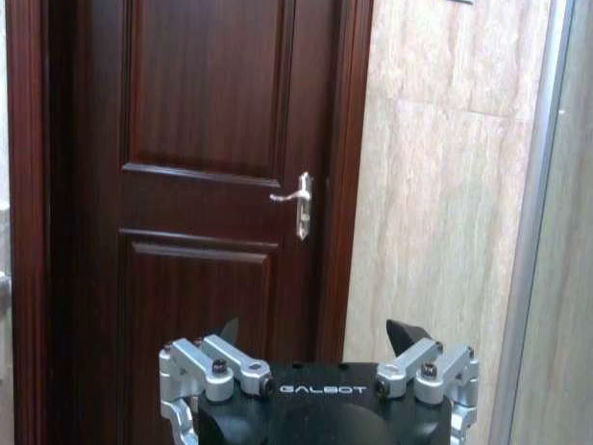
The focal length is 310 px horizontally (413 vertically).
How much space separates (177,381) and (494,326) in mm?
987

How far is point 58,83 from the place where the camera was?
752mm

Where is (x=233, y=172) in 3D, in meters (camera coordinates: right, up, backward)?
(-0.178, 0.105, -0.878)

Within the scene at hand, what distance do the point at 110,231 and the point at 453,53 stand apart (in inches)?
38.95

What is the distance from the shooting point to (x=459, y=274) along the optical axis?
0.87 metres

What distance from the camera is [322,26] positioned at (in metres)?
0.87

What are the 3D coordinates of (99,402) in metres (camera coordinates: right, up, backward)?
(-0.574, -0.392, -0.904)

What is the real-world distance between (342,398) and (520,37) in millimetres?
1008

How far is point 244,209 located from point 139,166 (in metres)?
0.29

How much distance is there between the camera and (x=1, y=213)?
2.393 ft

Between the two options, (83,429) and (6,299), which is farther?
(83,429)

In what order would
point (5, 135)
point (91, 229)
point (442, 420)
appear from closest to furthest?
point (442, 420) < point (5, 135) < point (91, 229)

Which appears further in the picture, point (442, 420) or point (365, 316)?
point (365, 316)

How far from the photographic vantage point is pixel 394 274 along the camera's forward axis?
2.787 feet

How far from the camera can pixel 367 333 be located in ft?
2.81

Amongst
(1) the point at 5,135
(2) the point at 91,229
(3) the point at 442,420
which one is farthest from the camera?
(2) the point at 91,229

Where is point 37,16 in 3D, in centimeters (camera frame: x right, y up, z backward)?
(-58.4, 34.7, -70.3)

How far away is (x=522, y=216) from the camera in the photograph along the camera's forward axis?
866 millimetres

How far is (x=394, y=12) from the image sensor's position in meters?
0.79

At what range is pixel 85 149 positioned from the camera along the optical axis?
2.727 ft

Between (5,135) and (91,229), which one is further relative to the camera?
(91,229)

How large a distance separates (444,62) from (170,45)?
72.7 centimetres

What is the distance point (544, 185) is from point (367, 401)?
3.167 feet
